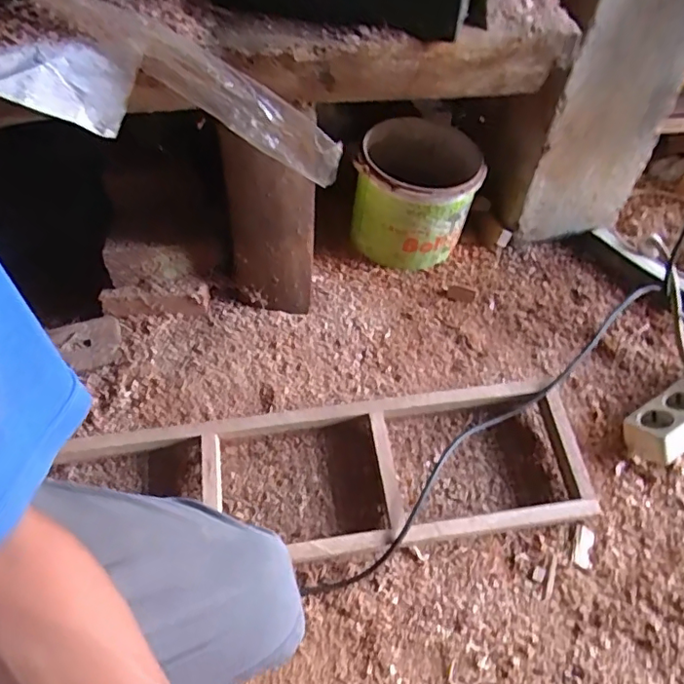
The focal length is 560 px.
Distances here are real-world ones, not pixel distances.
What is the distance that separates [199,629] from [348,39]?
1.623ft

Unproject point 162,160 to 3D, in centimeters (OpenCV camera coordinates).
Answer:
(-20.3, -20.5, 63.3)

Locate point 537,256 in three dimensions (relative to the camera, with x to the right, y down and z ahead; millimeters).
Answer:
(309, -135, 886)

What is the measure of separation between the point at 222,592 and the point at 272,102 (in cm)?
39.3

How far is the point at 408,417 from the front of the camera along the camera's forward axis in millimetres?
678

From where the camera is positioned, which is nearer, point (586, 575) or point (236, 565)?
point (236, 565)

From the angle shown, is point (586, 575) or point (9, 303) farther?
point (586, 575)

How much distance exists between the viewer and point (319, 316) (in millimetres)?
763

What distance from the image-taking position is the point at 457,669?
21.76 inches

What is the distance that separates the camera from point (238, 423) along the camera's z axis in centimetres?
64.3

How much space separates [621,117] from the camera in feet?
2.522

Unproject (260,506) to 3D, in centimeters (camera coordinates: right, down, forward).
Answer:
(-9.1, 18.3, 62.5)

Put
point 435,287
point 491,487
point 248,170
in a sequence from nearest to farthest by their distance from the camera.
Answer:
point 248,170 → point 491,487 → point 435,287

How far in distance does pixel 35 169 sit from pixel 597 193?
79.8 centimetres

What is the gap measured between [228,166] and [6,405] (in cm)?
36.6

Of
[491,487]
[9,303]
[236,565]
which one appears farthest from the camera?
[491,487]

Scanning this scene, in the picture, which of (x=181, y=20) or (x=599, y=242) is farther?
(x=599, y=242)

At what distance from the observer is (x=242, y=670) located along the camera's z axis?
1.412ft

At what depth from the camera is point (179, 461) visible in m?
0.651

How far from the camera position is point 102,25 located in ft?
1.477

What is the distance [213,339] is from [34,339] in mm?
398

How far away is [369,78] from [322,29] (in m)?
0.059

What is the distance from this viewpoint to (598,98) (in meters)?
0.699
